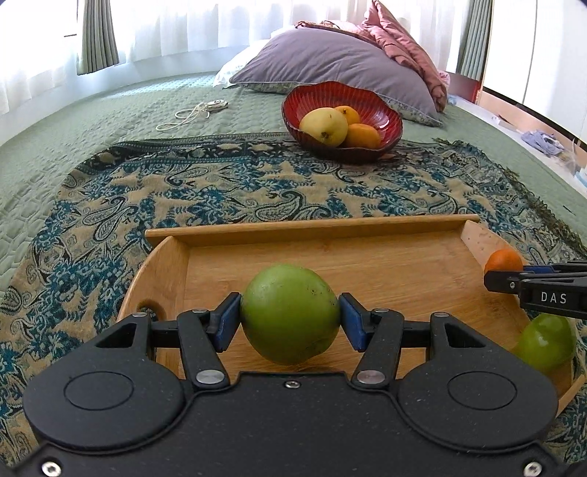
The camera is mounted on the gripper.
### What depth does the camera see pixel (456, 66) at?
Looks like 1.237 m.

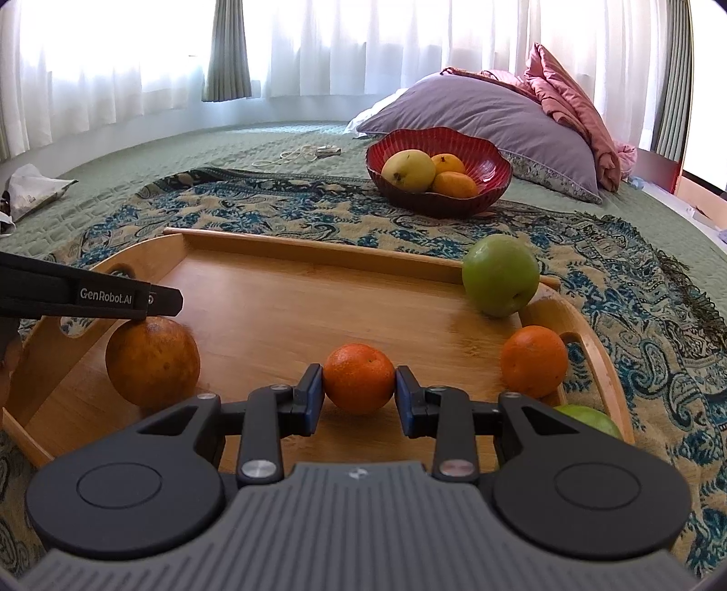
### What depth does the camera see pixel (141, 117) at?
Looks like 1.071 m.

